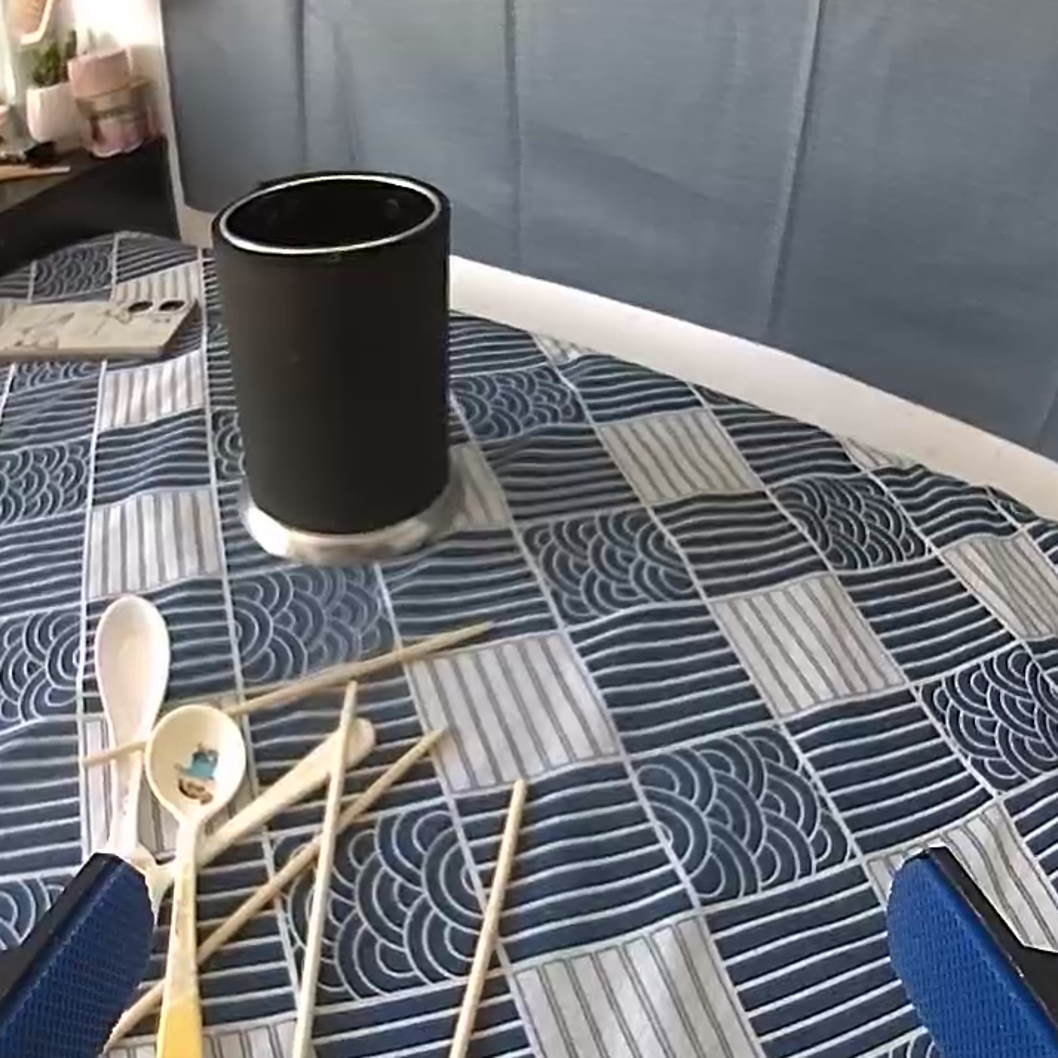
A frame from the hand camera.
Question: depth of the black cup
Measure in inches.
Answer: The camera is 13.7 inches from the black cup.

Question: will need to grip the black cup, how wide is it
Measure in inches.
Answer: My estimate is 3.8 inches.

